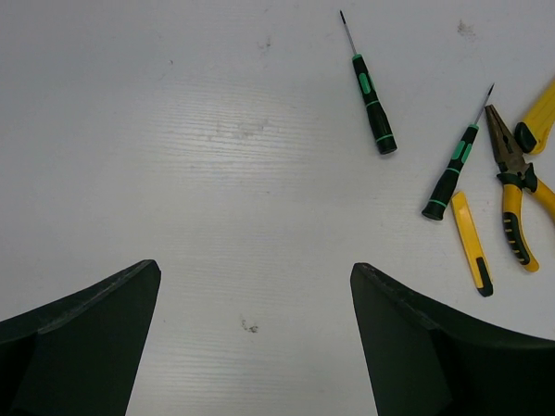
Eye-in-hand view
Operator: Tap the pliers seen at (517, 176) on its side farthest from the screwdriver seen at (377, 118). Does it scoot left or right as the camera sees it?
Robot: left
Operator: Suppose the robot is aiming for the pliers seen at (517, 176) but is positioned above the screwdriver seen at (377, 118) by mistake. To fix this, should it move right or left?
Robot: right
